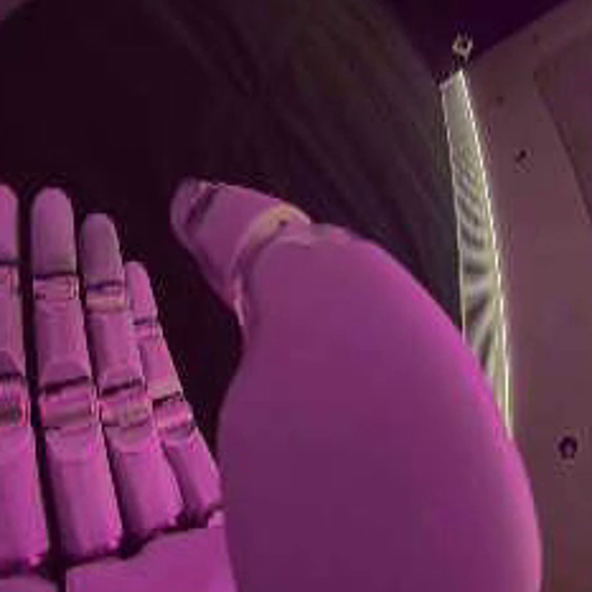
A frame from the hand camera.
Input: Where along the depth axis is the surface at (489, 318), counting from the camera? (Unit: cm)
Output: 173.5 centimetres
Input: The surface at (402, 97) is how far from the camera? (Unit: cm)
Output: 183.8 centimetres
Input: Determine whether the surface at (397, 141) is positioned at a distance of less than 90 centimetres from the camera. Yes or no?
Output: No
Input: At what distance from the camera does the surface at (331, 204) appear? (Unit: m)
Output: 1.075 metres
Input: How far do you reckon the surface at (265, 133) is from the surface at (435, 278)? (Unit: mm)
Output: 1111 millimetres
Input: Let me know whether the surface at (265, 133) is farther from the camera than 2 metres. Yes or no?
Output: No
